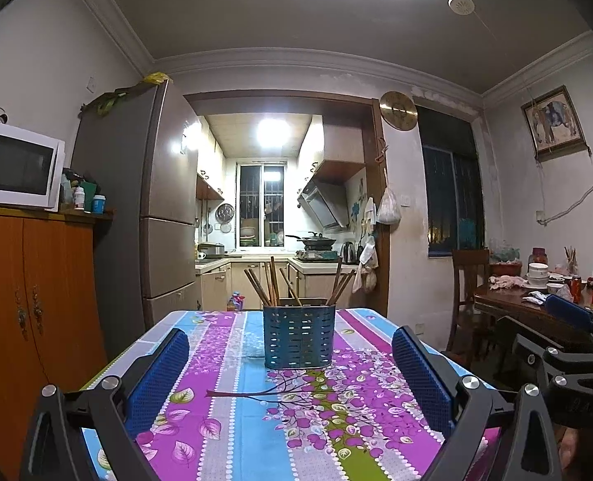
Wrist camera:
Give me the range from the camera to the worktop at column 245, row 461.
The camera is 21.9 cm from the worktop at column 245, row 461.
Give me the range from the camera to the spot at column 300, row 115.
The camera is 250.9 cm from the spot at column 300, row 115.
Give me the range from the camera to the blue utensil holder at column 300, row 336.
The camera is 48.2 cm from the blue utensil holder at column 300, row 336.
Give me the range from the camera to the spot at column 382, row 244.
The camera is 176.9 cm from the spot at column 382, row 244.
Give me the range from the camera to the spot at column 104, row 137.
The camera is 94.1 cm from the spot at column 104, row 137.
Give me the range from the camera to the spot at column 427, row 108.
The camera is 193.2 cm from the spot at column 427, row 108.
